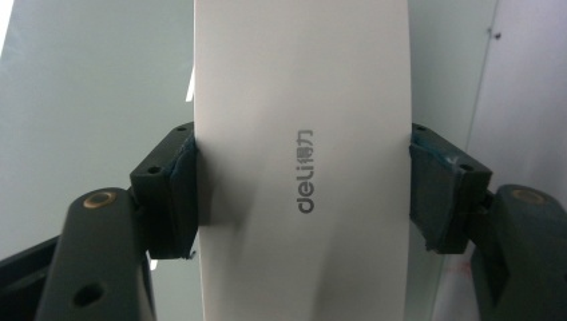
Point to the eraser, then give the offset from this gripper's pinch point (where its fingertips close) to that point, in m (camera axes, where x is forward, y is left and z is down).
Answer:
[301,134], offset (-0.023, 0.000, -0.003)

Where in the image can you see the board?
(80, 100)

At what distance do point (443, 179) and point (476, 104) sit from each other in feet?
0.213

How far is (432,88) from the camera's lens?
11.2 centimetres

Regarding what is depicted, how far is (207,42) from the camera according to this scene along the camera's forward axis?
0.284 feet

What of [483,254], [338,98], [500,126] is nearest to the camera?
[483,254]

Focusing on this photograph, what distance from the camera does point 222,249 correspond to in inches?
3.49

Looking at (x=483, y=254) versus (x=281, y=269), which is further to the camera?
(x=281, y=269)

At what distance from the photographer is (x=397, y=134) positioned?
3.29 inches

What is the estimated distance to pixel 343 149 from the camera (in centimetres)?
8.4

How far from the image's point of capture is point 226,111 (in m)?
0.085

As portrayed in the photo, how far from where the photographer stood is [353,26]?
81mm

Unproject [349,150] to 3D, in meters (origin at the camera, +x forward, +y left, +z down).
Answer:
(0.084, -0.019, -0.003)

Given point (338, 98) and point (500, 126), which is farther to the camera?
point (500, 126)

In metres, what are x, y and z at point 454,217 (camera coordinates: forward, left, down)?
(0.067, -0.039, 0.013)

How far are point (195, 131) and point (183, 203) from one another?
0.022 meters

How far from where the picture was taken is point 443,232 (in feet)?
0.227

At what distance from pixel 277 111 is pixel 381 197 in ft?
0.129

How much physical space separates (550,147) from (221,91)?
105 millimetres
